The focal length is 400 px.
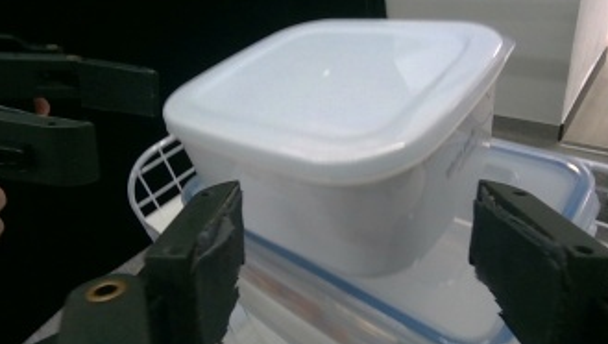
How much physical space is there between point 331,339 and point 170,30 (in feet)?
3.834

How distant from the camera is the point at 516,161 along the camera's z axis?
0.197m

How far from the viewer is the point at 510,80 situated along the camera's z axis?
61.44 inches

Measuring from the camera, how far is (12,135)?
13.5 centimetres

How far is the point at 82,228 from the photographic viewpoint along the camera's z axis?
3.410 ft

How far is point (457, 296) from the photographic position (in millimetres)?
147

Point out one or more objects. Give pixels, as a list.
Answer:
- tub [340,95]

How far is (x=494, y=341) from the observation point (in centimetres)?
12.8

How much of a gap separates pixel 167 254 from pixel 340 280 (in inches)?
4.19

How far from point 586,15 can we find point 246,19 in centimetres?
119.8

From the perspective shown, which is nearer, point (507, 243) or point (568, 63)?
point (507, 243)

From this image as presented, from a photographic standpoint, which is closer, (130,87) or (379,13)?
(130,87)

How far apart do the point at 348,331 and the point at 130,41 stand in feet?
3.716

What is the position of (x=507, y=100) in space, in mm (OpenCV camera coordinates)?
(840, -294, 1624)

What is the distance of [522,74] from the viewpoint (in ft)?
4.985

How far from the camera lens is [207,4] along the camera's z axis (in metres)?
1.254

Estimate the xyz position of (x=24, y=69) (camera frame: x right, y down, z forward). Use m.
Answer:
(-0.132, -0.049, 0.198)

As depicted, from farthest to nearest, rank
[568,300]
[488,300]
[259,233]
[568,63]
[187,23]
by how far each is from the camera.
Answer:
1. [568,63]
2. [187,23]
3. [259,233]
4. [488,300]
5. [568,300]
